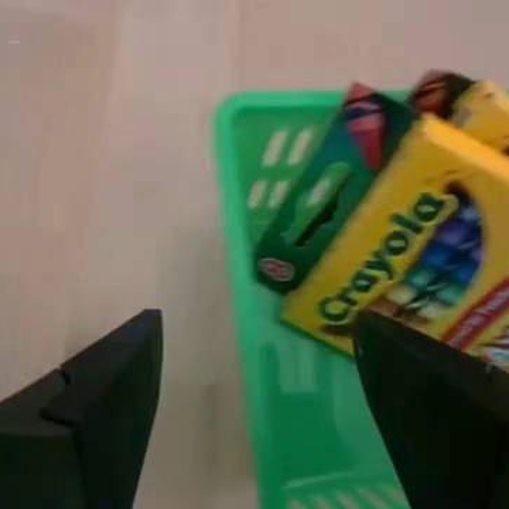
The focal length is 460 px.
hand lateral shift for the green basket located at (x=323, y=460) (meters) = 0.02 to the right
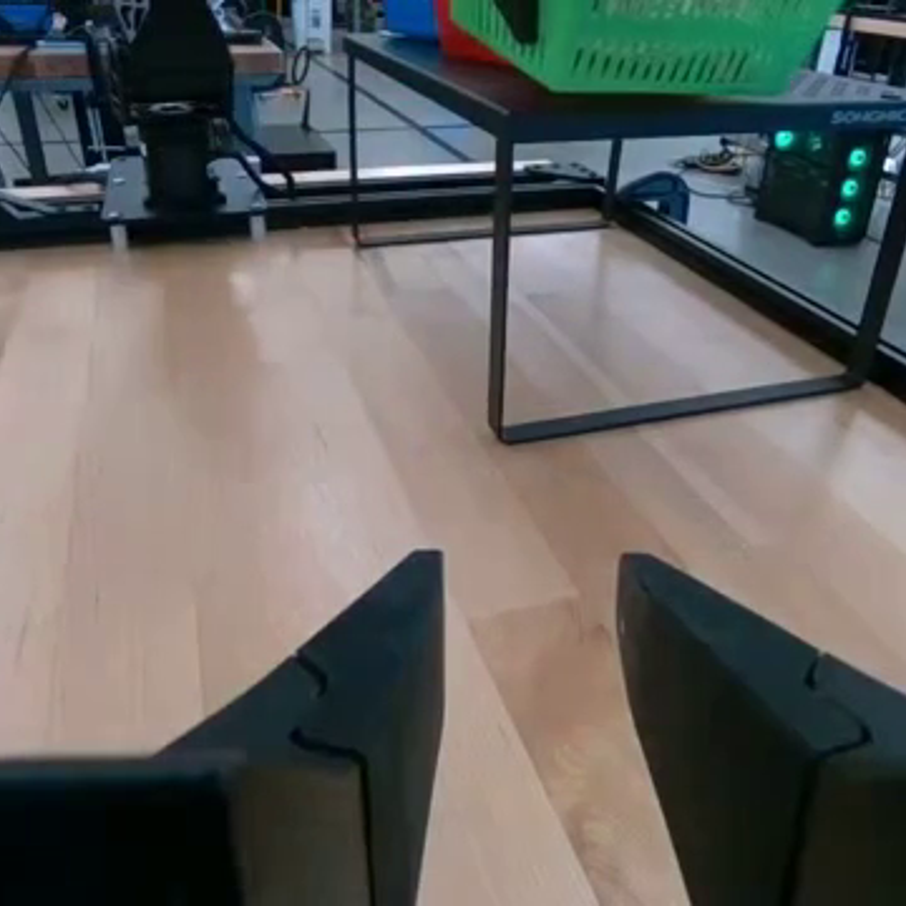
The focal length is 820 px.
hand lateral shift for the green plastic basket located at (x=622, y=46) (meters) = 0.05 to the right
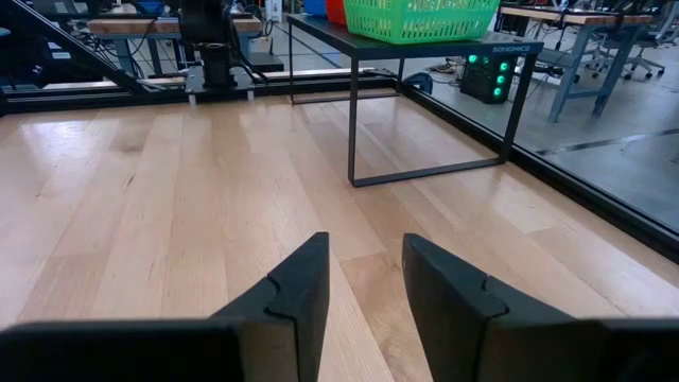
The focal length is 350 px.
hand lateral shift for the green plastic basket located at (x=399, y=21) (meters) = 0.05 to the right
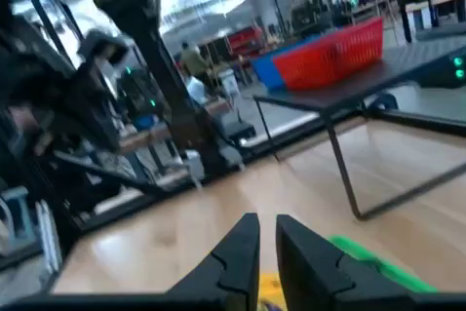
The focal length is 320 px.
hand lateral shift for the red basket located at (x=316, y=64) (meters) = 0.09 to the right
